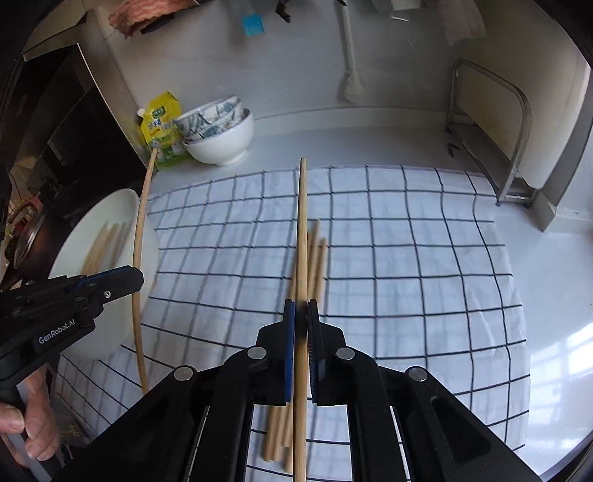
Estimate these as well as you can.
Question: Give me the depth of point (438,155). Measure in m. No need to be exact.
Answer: Approximately 0.32 meters.

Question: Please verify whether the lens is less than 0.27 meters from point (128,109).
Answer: No

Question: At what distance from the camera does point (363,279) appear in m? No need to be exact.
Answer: Maybe 0.22 meters.

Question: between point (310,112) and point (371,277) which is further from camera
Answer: Point (310,112).

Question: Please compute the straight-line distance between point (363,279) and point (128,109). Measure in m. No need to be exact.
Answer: Close to 0.58 meters.

